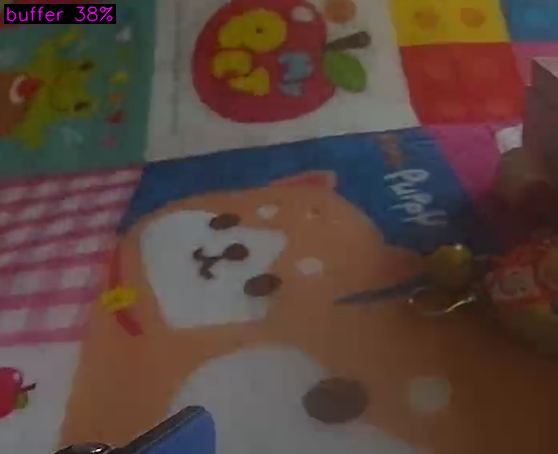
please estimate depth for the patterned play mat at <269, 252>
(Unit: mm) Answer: Roughly 299 millimeters
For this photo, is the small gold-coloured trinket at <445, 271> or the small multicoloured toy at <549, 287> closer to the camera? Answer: The small multicoloured toy
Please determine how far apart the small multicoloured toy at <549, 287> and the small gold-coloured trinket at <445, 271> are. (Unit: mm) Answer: Roughly 47 millimeters
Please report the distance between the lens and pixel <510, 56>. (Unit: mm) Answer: Roughly 469 millimeters
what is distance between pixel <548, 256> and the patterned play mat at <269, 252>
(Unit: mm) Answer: Roughly 136 millimeters
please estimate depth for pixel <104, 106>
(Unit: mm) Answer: Roughly 468 millimeters
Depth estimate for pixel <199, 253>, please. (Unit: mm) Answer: Roughly 308 millimeters
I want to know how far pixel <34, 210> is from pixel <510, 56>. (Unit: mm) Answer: Roughly 395 millimeters
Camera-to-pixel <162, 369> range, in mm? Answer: Roughly 236 millimeters
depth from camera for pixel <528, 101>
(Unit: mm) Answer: Roughly 315 millimeters
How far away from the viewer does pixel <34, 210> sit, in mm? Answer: Roughly 389 millimeters
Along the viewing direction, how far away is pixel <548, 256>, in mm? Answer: Roughly 224 millimeters
